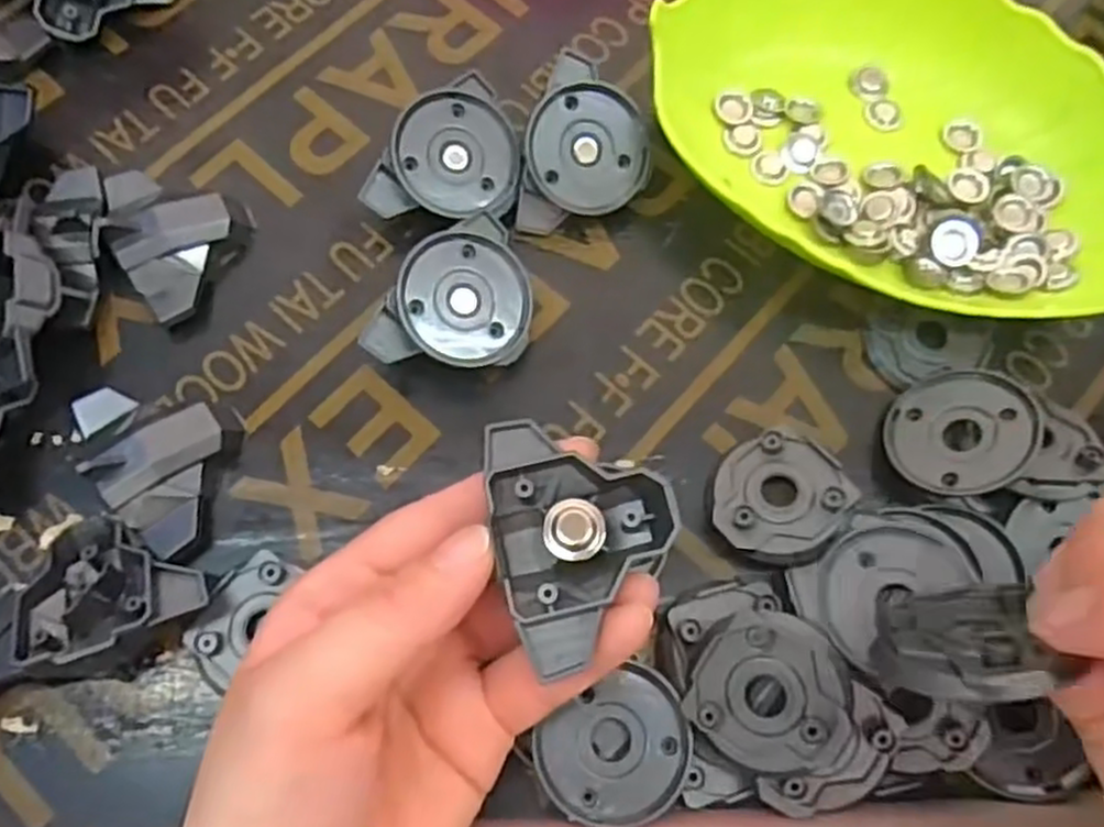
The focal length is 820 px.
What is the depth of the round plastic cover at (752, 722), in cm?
21.2
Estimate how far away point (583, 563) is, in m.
0.18
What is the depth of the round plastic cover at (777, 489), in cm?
24.6
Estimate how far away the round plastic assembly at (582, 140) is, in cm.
28.0
